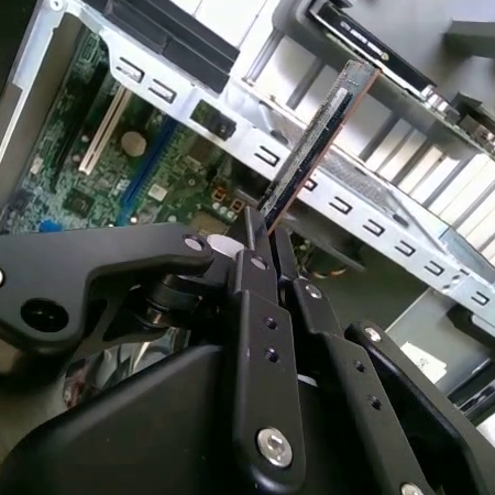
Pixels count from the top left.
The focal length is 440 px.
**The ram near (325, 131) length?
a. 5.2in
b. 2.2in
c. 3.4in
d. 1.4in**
b.

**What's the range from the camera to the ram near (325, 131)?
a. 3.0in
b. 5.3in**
b.

